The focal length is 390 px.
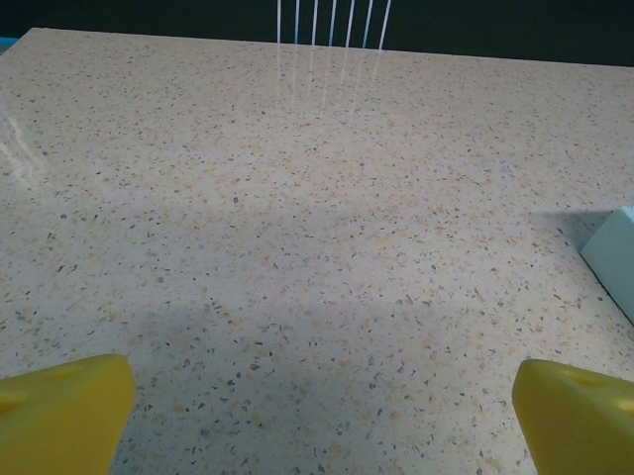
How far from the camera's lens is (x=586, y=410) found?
7.0cm

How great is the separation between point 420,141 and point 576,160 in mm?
128

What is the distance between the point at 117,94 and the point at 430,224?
269 millimetres

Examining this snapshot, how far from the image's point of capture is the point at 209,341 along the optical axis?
180 mm

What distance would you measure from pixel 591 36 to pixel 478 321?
41.2 cm

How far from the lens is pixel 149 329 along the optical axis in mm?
181

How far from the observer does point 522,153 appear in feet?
1.01

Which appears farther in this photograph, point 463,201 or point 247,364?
point 463,201

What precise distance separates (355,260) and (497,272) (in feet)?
0.27

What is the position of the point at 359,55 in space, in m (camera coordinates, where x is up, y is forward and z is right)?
(0.191, 0.405, 0.044)

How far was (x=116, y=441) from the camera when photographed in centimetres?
8.9

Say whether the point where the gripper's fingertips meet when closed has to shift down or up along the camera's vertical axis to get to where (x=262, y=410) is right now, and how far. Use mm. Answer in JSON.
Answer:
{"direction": "down", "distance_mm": 39}

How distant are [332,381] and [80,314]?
0.406 feet

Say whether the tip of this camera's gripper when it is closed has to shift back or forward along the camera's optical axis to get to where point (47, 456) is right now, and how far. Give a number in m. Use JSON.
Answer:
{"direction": "back", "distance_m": 0.025}

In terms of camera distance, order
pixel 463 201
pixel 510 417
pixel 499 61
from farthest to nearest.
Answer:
pixel 499 61 → pixel 463 201 → pixel 510 417

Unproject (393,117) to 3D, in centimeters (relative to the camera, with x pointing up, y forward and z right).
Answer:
(10.2, 32.7, 6.5)

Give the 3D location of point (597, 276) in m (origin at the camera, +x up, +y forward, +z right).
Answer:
(-0.023, 0.226, 0.166)

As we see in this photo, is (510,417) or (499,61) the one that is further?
(499,61)

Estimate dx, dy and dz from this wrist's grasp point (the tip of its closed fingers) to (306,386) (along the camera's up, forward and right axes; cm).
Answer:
(-3.2, 7.7, -0.6)

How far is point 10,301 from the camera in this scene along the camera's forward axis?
185mm

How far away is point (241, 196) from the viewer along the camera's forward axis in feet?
0.81

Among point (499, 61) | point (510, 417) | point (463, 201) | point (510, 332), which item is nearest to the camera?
point (510, 417)

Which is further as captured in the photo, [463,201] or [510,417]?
[463,201]

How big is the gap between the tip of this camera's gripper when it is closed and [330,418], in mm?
81

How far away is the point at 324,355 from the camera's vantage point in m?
0.18

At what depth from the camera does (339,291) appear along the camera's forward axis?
0.20 m

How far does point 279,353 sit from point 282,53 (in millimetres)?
321
